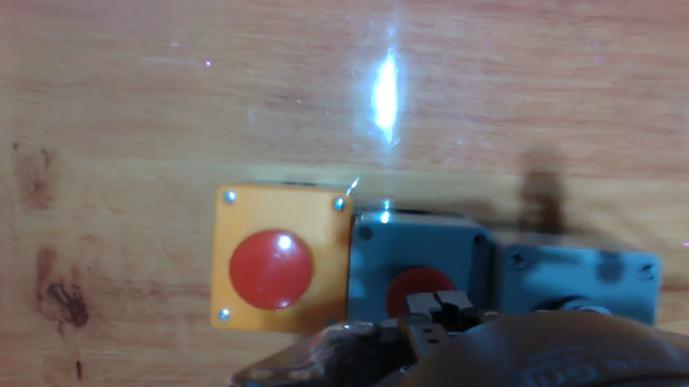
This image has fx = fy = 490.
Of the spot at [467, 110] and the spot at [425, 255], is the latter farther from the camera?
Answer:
No.
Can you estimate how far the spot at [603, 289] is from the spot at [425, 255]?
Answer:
8.4 cm.
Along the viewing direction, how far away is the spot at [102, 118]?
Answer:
32.2 cm.
